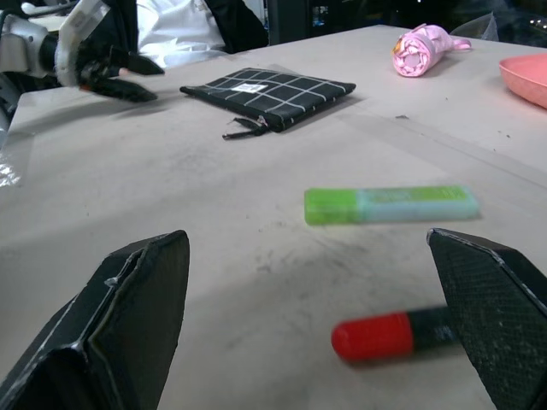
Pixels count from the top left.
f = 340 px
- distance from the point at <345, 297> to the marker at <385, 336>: 3.6cm
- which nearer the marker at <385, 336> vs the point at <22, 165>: the marker at <385, 336>
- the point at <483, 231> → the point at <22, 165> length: 42.3cm
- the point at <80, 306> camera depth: 6.0cm
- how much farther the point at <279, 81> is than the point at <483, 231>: 22.4cm
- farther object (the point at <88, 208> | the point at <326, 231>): the point at <88, 208>
